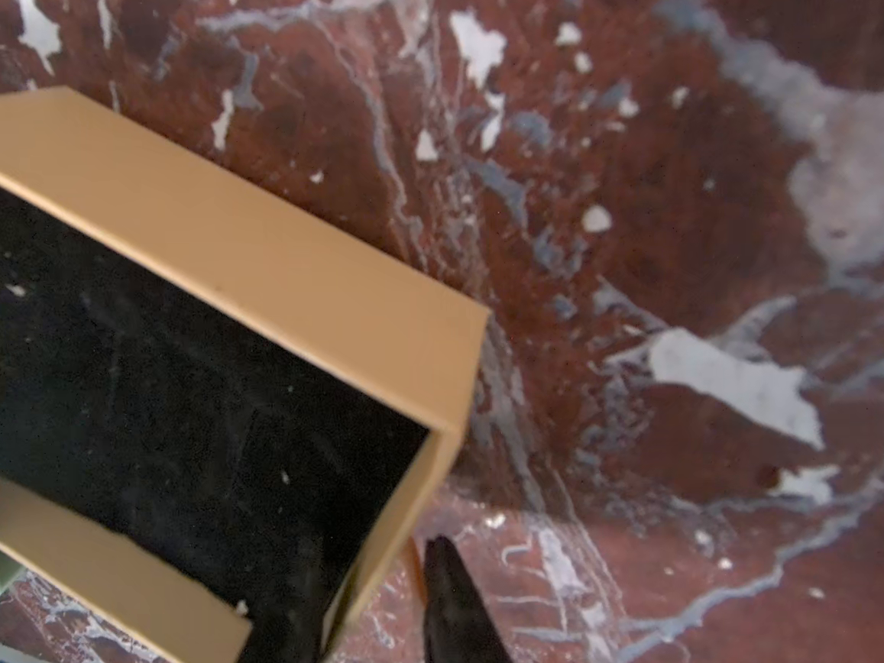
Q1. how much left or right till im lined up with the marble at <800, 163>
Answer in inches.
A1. Right 2.1 inches

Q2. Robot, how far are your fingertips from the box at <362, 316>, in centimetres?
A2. 4.9 centimetres

